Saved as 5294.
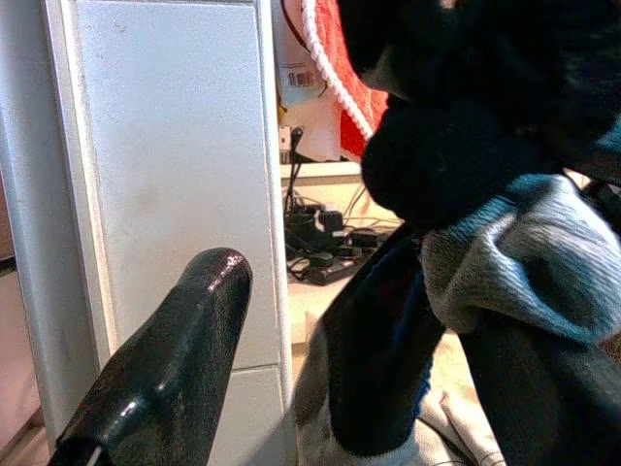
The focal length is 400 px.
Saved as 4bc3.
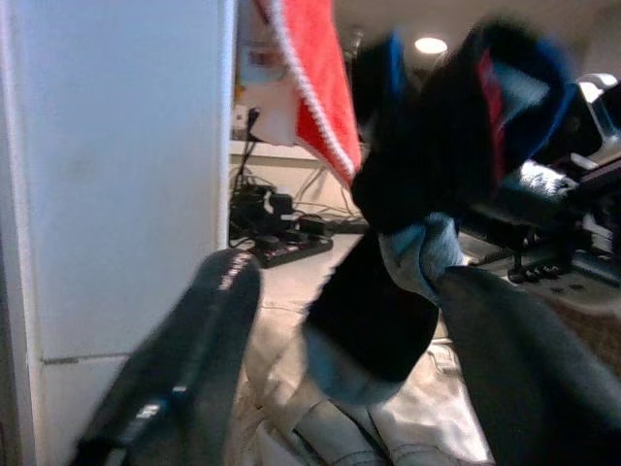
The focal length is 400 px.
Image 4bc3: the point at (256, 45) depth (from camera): 444 mm
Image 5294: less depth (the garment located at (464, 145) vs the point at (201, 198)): the garment located at (464, 145)
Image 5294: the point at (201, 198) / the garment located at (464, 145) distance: 237 mm
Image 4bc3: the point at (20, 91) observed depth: 227 mm
